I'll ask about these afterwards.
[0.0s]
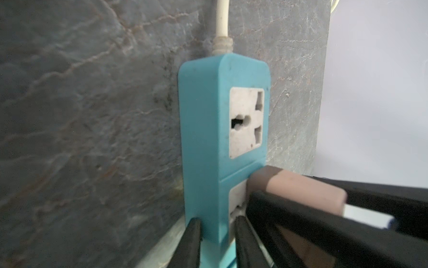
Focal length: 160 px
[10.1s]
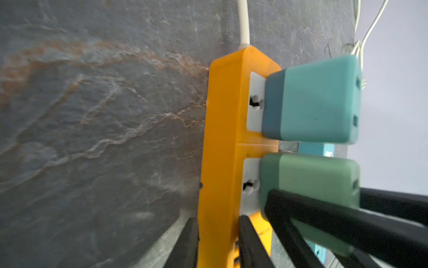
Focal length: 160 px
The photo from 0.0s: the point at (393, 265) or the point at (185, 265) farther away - The point at (185, 265).
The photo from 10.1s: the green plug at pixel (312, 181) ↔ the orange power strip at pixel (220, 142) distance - 53mm.
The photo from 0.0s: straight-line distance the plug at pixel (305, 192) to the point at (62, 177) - 104mm.
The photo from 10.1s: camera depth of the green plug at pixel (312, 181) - 80mm.
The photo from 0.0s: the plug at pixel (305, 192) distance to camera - 79mm.
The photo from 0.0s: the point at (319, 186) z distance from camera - 84mm.
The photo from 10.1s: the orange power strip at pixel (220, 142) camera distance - 102mm.
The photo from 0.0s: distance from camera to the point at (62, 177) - 61mm.
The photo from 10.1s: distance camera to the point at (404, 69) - 430mm.
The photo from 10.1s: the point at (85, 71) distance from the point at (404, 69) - 685mm.
